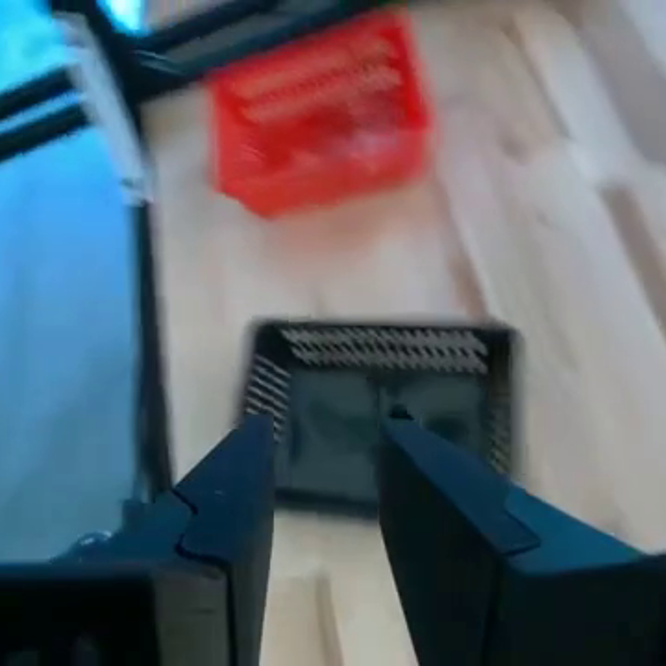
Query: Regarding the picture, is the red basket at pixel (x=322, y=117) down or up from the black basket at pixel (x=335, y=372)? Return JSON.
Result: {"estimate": "up"}
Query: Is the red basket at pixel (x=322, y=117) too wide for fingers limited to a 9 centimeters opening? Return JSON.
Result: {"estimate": true}
